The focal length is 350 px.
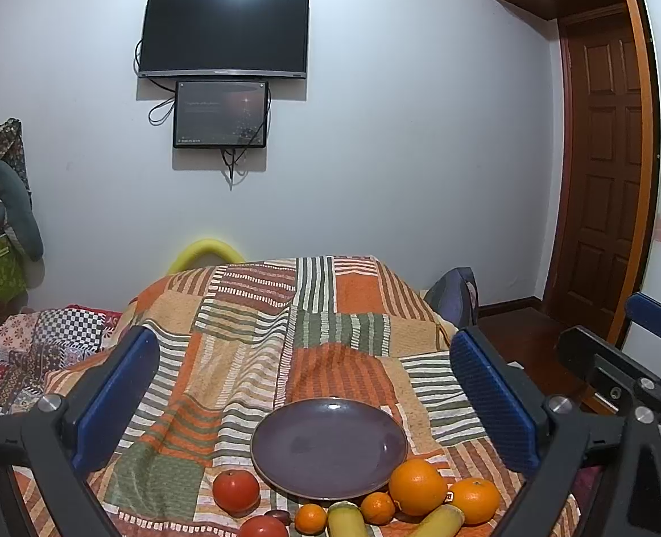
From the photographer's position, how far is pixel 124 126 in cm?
120.2

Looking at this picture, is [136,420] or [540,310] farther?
[540,310]

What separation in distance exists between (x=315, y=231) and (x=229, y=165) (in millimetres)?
485

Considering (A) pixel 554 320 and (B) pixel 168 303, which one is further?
(A) pixel 554 320

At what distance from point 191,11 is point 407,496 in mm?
1616

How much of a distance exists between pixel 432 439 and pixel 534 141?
203.0 cm

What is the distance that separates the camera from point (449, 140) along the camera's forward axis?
64.13 inches

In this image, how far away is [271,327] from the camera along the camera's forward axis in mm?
700

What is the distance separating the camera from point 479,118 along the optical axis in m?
1.64

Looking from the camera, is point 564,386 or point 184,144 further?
point 564,386

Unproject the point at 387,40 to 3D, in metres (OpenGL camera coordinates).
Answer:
(0.288, 1.061, -1.385)

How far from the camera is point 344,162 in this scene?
152.0 cm

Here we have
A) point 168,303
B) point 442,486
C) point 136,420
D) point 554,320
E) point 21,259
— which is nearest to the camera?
point 442,486

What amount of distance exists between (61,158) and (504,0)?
8.425 feet

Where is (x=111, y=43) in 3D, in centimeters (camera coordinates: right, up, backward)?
(-94.0, 95.0, -105.5)

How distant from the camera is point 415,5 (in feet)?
4.45

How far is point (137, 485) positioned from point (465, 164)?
1.85m

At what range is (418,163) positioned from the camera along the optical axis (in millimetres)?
1620

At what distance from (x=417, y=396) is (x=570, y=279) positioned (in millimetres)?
1928

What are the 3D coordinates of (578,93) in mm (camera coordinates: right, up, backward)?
(1575, 1011, -1559)

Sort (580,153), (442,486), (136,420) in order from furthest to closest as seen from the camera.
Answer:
(580,153), (136,420), (442,486)

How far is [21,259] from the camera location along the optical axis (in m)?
1.19

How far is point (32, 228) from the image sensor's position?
112.5cm
